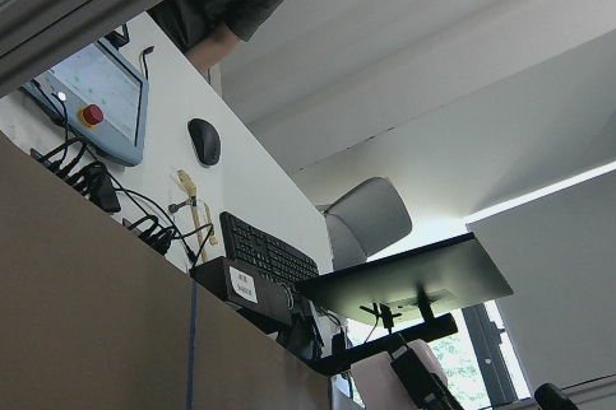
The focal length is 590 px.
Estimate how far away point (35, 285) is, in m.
0.556
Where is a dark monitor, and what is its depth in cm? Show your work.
Location: (455, 271)
Opposite edges: (330, 309), (492, 263)
Span in pixels = √((492 − 330)² + (309 − 263)²) = 168 px
True span ≈ 31.2 cm
Distance from the camera = focal length × true span / span in pixels = 590 × 31.2 / 168 = 109.6 cm
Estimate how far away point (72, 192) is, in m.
0.655
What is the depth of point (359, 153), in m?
2.431
